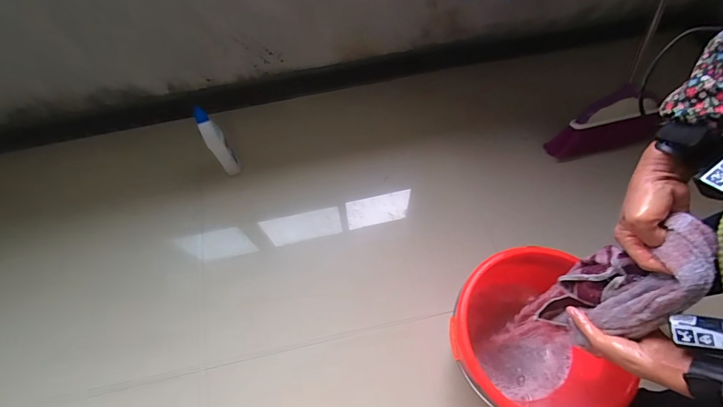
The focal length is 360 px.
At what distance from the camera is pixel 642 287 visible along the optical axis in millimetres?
419

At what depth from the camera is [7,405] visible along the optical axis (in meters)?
1.006

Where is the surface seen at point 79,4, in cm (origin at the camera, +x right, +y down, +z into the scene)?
(-64.7, -45.6, 81.8)

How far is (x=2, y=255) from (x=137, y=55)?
2.435 feet

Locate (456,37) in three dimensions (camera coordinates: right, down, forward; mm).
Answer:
(299, -524, 1125)

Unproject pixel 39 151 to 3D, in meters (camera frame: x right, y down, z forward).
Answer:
(-0.978, -0.158, 1.082)

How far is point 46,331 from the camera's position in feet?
3.669

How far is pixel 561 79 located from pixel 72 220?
174.4 centimetres

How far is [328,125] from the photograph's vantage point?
1.260 meters

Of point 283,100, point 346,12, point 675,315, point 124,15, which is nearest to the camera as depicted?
point 675,315

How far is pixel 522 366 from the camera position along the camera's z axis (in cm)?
75.1

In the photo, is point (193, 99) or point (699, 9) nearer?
point (193, 99)

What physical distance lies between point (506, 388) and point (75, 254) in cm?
135.1

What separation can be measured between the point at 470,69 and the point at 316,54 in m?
0.535

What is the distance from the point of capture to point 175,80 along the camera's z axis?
103.0 cm

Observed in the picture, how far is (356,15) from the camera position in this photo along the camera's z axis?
3.446 feet

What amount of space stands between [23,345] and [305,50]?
1.228 metres

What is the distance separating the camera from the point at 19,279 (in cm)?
110.7

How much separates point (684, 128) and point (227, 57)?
101.4 centimetres

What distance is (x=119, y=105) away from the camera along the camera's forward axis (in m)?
1.041

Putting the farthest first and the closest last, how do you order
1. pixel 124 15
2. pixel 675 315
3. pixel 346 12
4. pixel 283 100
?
1. pixel 283 100
2. pixel 346 12
3. pixel 124 15
4. pixel 675 315

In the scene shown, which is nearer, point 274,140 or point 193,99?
point 193,99

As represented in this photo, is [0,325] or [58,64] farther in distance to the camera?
[0,325]
